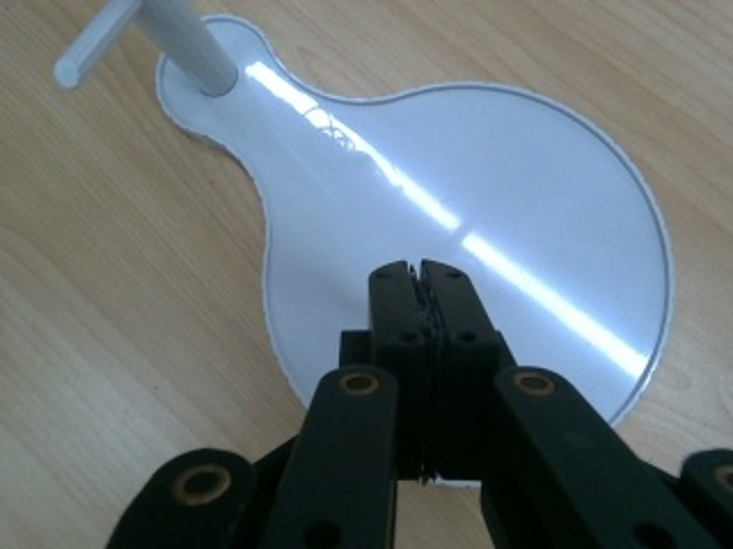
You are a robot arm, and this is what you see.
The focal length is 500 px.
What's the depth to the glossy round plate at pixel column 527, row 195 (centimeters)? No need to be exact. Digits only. 21
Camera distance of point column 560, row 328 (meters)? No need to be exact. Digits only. 0.20
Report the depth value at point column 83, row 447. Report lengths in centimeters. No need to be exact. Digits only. 24
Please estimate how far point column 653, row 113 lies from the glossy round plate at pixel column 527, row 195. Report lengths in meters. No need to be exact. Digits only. 0.07
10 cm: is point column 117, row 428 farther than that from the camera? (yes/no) Yes.
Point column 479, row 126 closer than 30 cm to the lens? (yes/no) Yes.
